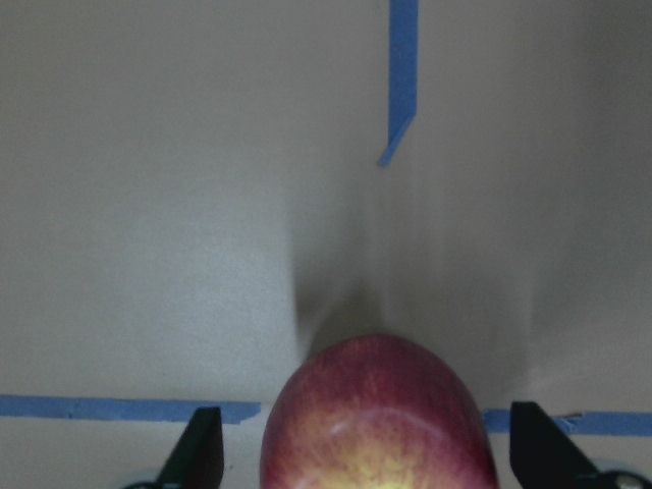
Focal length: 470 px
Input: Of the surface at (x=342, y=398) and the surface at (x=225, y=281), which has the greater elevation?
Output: the surface at (x=342, y=398)
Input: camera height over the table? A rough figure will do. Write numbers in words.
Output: seven inches
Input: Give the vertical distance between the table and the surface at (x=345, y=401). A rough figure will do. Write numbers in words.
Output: two inches
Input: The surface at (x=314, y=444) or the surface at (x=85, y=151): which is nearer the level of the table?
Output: the surface at (x=85, y=151)
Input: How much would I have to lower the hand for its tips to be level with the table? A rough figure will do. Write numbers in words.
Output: one inch
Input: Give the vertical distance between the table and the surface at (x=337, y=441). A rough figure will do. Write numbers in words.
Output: two inches
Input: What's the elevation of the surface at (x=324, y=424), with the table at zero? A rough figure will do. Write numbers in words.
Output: two inches
